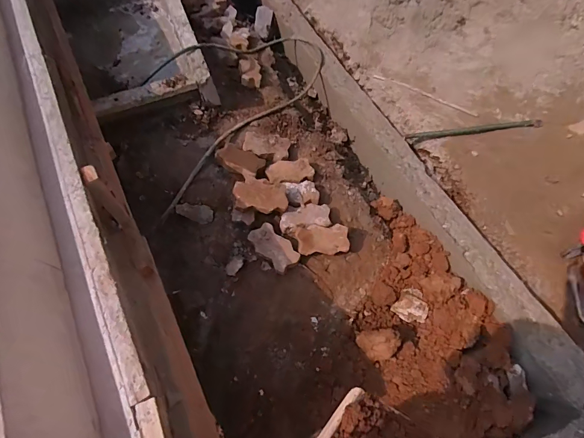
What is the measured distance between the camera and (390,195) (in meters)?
1.750

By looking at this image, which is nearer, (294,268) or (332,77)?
(294,268)

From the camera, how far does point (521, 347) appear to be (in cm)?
122.9

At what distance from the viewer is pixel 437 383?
3.916 ft

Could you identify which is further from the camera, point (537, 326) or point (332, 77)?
point (332, 77)

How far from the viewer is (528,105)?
5.869 ft

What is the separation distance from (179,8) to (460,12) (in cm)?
161.0

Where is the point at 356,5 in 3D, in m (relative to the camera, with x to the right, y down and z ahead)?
(0.396, -1.319, 2.114)

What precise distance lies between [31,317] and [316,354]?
933 millimetres

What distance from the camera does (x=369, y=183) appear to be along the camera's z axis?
182.9 cm

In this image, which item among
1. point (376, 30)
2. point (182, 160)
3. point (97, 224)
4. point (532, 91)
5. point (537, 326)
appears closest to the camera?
point (97, 224)

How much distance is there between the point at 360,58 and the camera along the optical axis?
2.002 meters

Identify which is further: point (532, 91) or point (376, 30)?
point (376, 30)

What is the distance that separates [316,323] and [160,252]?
2.280 feet

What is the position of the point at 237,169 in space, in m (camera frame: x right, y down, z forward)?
(-0.240, -0.216, 1.510)

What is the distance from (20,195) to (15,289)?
0.961 feet

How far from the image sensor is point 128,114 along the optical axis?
1.497 meters

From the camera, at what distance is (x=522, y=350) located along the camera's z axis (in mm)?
1225

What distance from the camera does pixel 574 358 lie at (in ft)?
3.864

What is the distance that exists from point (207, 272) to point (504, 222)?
1296mm

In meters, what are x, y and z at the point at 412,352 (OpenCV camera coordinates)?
(0.449, 0.496, 1.272)

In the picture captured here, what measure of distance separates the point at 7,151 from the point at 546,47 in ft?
8.064

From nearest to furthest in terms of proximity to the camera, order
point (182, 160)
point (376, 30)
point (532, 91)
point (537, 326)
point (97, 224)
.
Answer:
point (97, 224) < point (537, 326) < point (182, 160) < point (532, 91) < point (376, 30)
